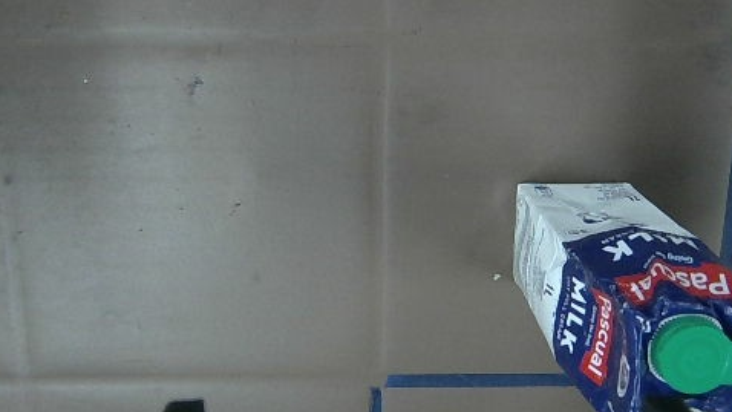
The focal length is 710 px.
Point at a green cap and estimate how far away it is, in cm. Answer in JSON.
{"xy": [694, 357], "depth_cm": 28.4}
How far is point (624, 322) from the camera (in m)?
0.30
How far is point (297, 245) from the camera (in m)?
0.47
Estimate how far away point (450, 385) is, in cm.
49.3
